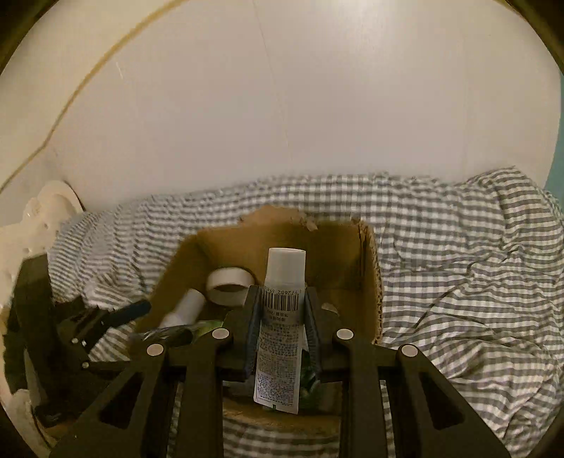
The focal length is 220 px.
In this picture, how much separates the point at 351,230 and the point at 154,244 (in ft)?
1.243

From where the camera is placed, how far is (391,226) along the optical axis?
0.319 meters

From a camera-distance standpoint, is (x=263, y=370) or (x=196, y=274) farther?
(x=196, y=274)

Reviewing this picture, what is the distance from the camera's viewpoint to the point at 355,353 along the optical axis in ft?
0.217

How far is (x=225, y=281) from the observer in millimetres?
283

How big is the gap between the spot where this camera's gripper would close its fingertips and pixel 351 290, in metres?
0.180

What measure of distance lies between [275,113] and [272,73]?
0.070 meters

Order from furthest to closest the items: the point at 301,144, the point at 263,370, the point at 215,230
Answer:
the point at 301,144
the point at 215,230
the point at 263,370

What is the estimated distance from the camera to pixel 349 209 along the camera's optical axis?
1.072 ft

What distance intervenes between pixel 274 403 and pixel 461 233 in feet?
1.269

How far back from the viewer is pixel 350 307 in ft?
0.863

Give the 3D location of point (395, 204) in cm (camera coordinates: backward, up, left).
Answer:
(-32.0, 5.6, -18.7)

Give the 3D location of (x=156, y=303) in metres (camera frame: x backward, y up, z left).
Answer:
(-0.219, -0.078, 0.151)

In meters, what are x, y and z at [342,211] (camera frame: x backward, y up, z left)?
(-0.329, 0.042, -0.094)

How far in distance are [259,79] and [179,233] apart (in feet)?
1.028

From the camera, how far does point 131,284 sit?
34.1 cm

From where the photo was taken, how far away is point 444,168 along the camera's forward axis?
0.308 metres

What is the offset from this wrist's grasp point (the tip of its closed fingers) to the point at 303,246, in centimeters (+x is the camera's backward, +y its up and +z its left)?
(-12.6, 2.7, -2.4)

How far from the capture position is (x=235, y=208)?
0.379 metres

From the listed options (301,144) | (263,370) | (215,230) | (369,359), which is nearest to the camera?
(369,359)

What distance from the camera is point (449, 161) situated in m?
0.297

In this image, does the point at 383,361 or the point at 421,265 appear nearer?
the point at 383,361

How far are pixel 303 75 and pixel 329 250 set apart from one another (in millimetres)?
265

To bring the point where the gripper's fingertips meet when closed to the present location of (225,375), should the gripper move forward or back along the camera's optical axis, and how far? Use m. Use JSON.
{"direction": "back", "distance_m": 0.064}

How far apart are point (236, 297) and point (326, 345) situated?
23.0 centimetres

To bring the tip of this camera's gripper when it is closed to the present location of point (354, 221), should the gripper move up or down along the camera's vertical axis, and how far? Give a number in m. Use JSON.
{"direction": "up", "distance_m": 0.055}
